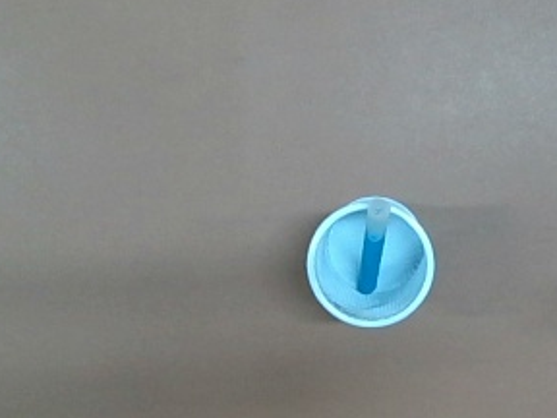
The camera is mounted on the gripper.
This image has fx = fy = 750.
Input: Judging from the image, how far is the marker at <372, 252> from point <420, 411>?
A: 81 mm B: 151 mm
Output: B
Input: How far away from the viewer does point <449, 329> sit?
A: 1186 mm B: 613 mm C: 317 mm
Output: B
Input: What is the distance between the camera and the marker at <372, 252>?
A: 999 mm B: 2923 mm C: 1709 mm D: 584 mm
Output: D
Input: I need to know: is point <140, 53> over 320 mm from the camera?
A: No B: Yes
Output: B
